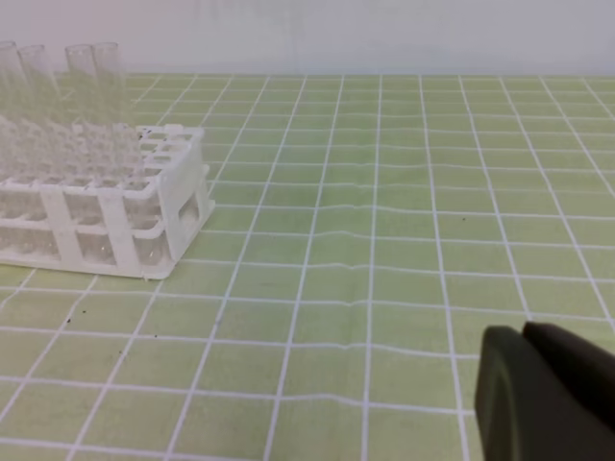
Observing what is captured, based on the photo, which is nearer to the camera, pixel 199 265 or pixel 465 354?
pixel 465 354

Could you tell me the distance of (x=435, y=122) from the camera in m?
0.613

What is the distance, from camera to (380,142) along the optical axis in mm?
576

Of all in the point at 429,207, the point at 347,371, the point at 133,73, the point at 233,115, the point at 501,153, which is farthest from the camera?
the point at 133,73

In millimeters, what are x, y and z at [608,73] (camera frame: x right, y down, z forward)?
(377, -210, 713)

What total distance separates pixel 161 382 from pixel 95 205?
5.80 inches

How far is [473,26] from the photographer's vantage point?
70.1 centimetres

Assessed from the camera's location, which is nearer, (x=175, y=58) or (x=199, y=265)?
(x=199, y=265)

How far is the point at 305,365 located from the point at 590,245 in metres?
0.233

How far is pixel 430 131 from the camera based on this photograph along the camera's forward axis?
1.949ft

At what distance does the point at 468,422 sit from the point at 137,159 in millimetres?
271

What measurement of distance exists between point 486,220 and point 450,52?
0.346m

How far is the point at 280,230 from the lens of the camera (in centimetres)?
45.2

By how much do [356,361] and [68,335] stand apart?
0.582 feet

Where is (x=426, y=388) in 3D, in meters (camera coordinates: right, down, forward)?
(0.069, 0.077, 0.318)

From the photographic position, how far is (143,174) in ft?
1.299

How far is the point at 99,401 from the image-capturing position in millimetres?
319

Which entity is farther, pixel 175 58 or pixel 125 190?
pixel 175 58

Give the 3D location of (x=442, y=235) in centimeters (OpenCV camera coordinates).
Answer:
(10.8, -0.8, 43.8)

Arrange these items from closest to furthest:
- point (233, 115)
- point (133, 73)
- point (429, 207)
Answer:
1. point (429, 207)
2. point (233, 115)
3. point (133, 73)

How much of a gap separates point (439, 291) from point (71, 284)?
0.820 ft

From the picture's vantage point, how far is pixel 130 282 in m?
0.404

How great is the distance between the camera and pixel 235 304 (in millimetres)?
381
